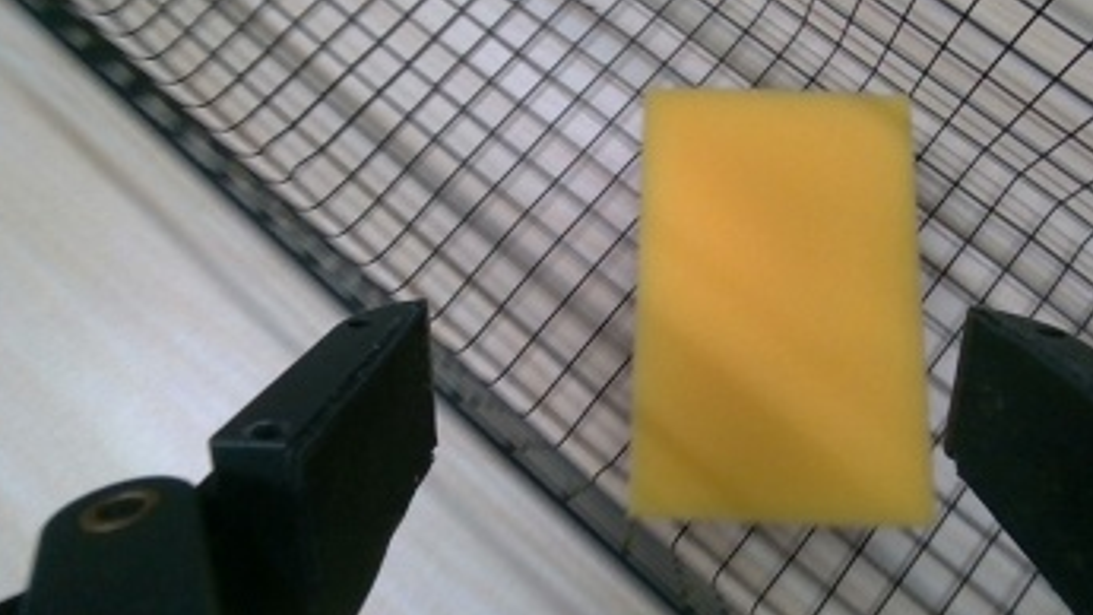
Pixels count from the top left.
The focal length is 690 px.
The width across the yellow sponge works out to 6.6 cm.
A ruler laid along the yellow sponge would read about 10.4 cm.
